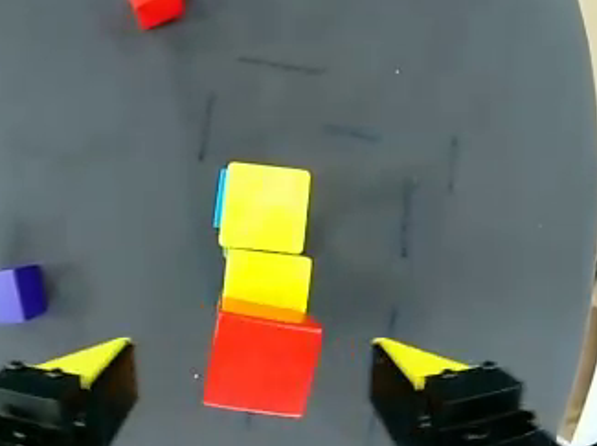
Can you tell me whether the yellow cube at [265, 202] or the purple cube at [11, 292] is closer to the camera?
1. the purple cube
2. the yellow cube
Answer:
2
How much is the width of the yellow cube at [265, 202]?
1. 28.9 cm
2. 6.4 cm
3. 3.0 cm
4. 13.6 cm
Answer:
3
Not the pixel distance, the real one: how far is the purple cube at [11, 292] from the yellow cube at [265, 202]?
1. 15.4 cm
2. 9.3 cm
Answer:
1
